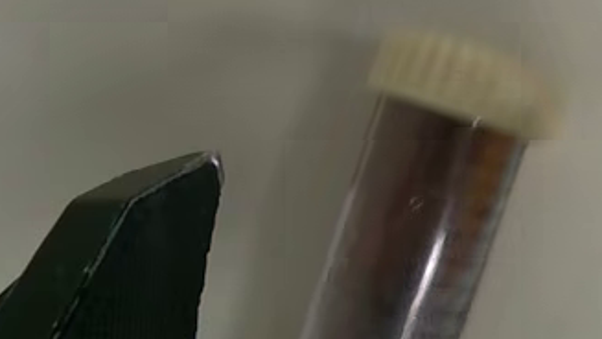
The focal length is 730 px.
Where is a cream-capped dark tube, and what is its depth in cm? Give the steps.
Position in the image: (463, 109)
Endpoints: (320, 287), (463, 327)
Span in the image = √((463 − 320)² + (327 − 287)²) = 148 px
Real span ≈ 2.8 cm
Distance = focal length × real span ÷ span in the image = 730 × 2.8 ÷ 148 = 13.8 cm
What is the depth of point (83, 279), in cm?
6.4
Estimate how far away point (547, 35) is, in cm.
15.0
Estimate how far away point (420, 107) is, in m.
0.13
